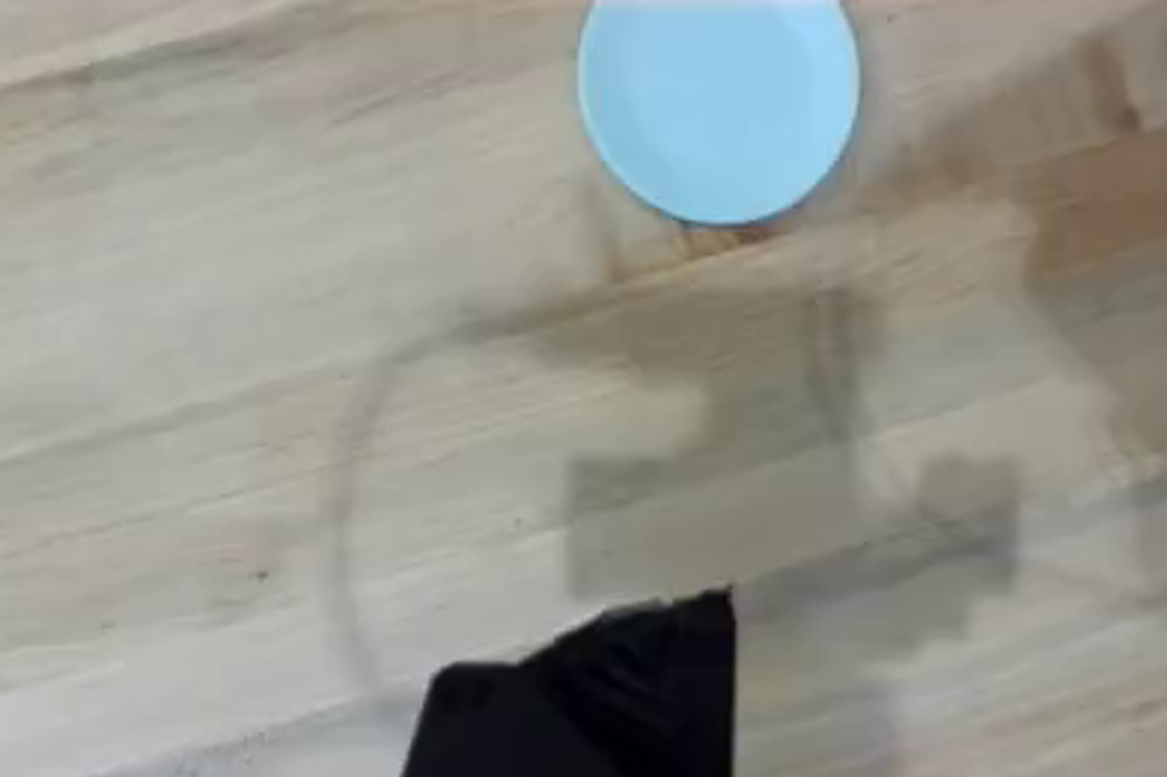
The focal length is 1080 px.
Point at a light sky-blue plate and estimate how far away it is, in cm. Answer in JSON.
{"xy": [715, 78], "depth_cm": 44.4}
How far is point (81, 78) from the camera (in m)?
0.43
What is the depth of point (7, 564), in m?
0.45
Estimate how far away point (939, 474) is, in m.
0.48
